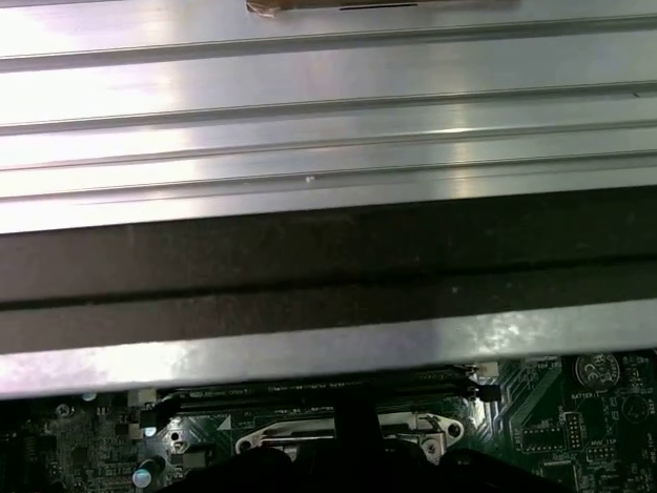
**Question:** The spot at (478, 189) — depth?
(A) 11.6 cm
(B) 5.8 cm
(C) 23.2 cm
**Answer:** C

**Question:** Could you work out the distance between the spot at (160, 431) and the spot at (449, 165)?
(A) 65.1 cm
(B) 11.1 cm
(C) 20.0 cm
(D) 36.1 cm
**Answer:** C

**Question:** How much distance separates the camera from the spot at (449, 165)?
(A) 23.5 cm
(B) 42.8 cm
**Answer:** A

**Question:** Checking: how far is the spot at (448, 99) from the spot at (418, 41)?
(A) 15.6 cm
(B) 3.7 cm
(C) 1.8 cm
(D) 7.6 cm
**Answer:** B

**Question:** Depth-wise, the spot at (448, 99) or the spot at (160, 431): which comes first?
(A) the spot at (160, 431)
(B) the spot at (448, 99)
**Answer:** A

